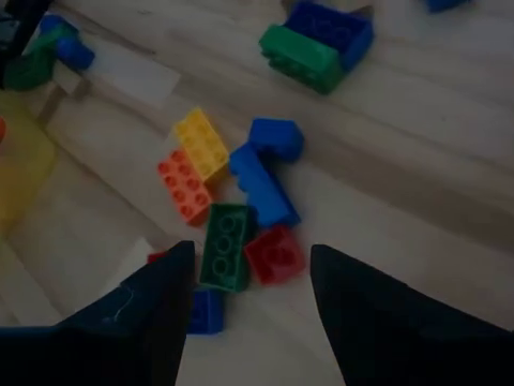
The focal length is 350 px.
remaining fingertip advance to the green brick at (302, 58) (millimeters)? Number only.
176
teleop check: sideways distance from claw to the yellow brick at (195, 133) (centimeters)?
3.5 left
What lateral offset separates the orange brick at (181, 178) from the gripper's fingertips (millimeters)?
47 left
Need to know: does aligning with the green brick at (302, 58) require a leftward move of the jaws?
No
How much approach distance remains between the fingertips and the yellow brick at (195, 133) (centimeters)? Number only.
20.2
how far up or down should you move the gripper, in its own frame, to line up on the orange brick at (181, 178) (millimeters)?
36 down
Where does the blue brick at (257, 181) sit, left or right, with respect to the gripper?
right
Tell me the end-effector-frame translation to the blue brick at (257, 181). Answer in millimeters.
13 right, 23 down, 139 forward
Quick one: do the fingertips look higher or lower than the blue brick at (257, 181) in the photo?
Lower
